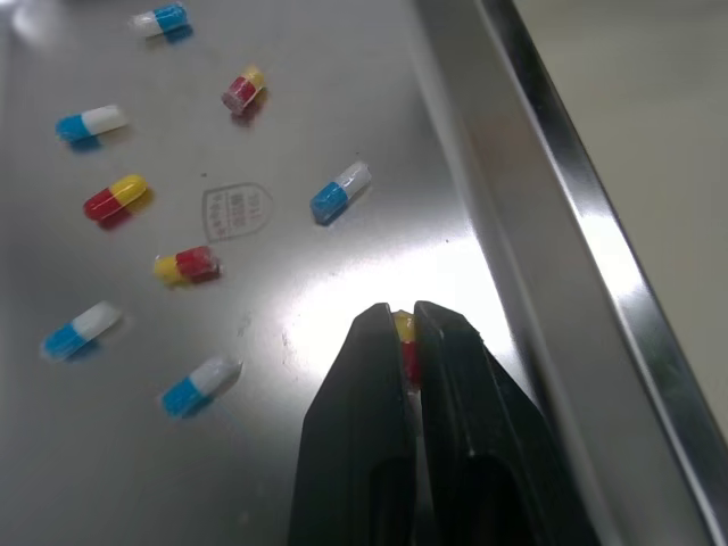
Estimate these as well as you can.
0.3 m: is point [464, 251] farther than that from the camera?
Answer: Nope.
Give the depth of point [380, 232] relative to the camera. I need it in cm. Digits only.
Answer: 13.2
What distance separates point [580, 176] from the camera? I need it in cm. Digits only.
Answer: 11.2
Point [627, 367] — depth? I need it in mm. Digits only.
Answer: 95
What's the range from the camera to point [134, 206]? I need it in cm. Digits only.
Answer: 14.1
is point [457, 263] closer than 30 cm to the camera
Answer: Yep.
